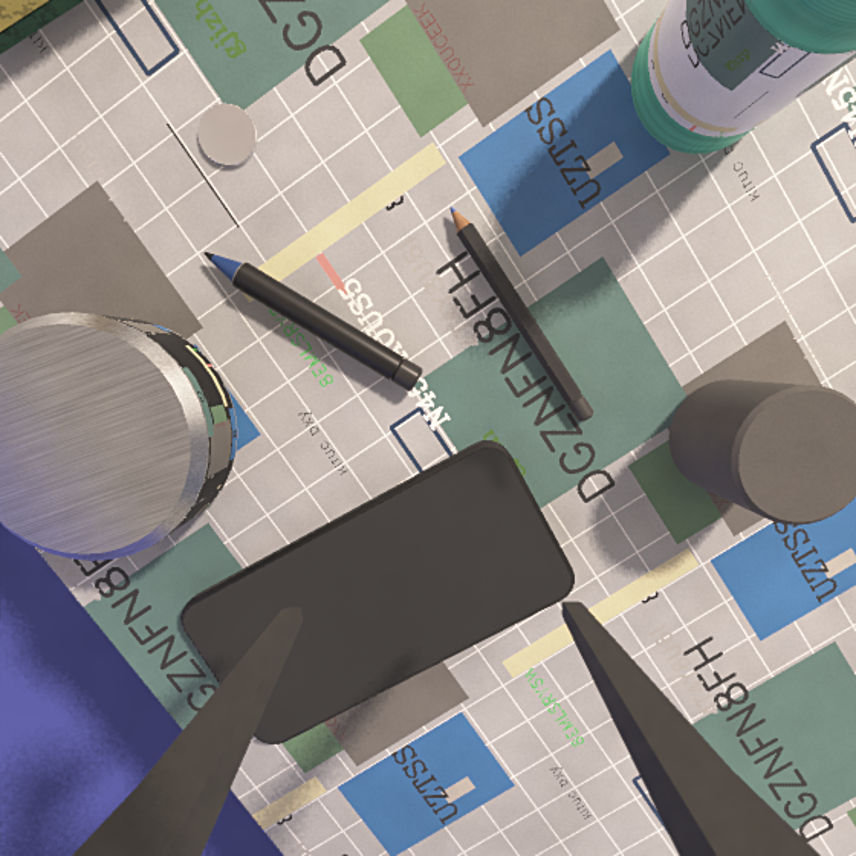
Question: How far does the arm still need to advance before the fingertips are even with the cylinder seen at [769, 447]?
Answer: Roughly 2.6 cm.

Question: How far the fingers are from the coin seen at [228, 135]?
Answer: Roughly 17.9 cm.

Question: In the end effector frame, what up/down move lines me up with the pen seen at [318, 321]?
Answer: Up 8.0 cm.

